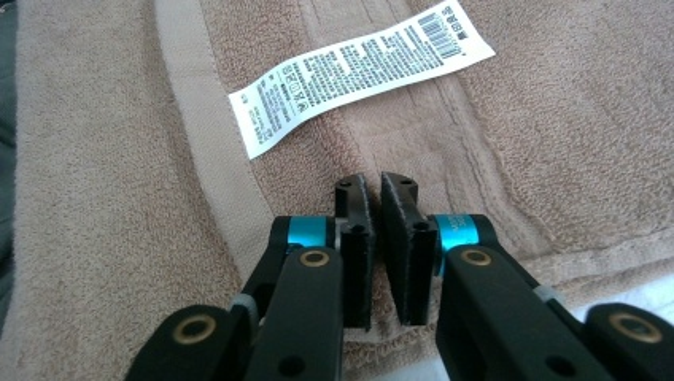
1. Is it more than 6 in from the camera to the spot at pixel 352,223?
No
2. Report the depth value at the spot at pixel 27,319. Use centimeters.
10.8
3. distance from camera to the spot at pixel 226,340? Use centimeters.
5.4
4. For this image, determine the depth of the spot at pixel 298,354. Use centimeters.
5.1
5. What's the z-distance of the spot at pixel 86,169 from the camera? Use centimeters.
15.3
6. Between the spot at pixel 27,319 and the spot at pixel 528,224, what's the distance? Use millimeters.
162
